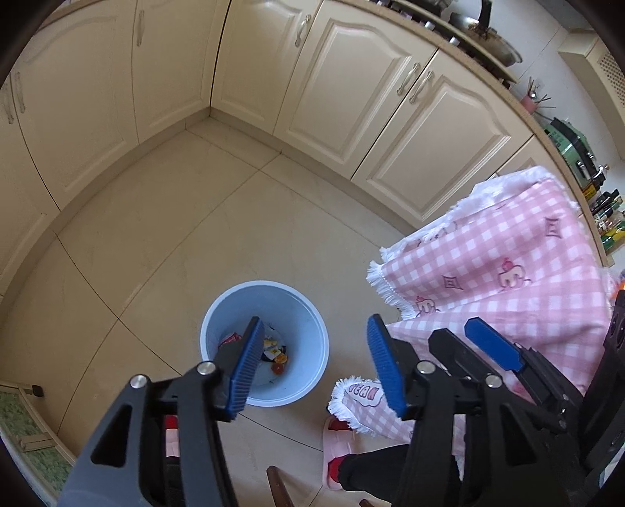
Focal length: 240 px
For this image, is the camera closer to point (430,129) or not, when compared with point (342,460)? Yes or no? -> No.
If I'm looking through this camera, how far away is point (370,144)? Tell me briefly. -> The depth is 32 inches.
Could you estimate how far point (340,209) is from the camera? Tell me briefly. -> Maybe 39 inches.
